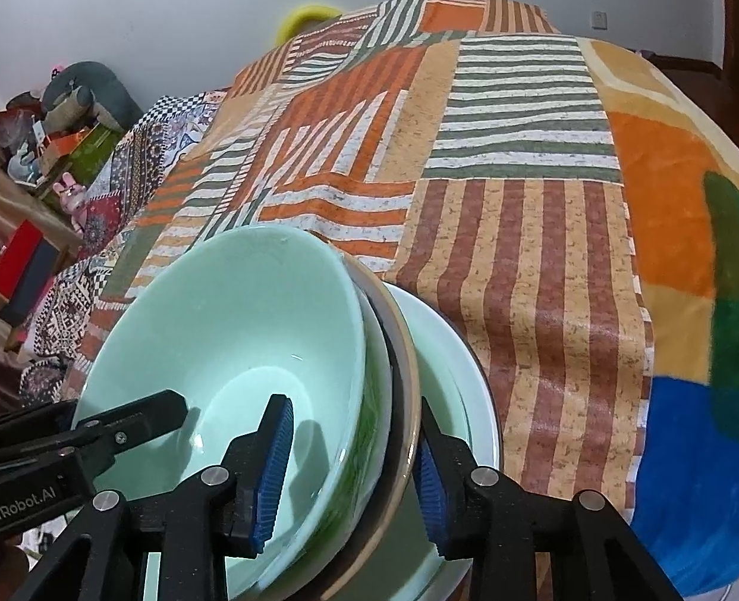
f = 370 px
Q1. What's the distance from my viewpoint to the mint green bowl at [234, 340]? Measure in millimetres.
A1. 156

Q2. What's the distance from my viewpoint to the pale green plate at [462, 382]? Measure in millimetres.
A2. 137

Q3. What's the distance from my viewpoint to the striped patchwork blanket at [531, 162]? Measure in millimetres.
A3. 199

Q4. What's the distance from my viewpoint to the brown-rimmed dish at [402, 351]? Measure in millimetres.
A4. 102

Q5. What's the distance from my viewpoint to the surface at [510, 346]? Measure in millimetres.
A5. 152

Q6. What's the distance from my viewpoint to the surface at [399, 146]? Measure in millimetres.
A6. 255

